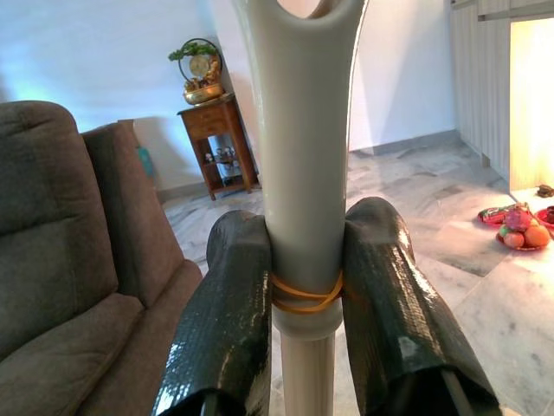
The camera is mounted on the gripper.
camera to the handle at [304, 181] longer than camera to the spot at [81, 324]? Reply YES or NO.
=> NO.
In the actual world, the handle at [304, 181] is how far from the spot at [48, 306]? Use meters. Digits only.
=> 0.870
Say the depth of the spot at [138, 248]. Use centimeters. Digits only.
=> 81.8
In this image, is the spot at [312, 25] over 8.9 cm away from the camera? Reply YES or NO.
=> NO.
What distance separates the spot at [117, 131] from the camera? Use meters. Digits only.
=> 0.842
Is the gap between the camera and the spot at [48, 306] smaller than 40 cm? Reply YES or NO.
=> NO.
